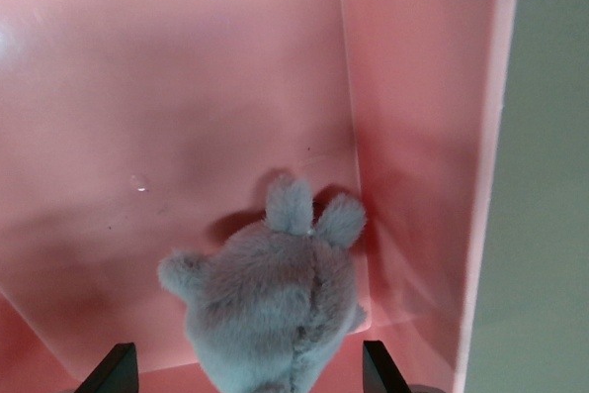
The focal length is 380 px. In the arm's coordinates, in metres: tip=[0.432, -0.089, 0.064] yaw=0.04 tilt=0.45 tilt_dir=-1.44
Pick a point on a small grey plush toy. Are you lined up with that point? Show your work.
Small grey plush toy: pixel (274, 308)
Where the gripper would land: (250, 347)
Offset right in the picture ≈ 0.011 m
Offset up in the picture ≈ 0.015 m
Picture right, in the arm's axes = (cos(yaw), sin(yaw)) = (cos(0.04), sin(0.04)) = (0.999, 0.040)
Picture up, in the arm's axes = (-sin(yaw), cos(yaw)) = (-0.040, 0.999)
Move = offset right × picture right + offset up × picture up = 0.011 × (0.999, 0.040) + 0.015 × (-0.040, 0.999) = (0.010, 0.015) m
New position = tip + move = (0.432, -0.089) + (0.010, 0.015) = (0.442, -0.074) m
Distance to move = √(0.010² + 0.015²) = 0.018 m
Lined up (within 0.02 m)? 0.018 < 0.02, so yes
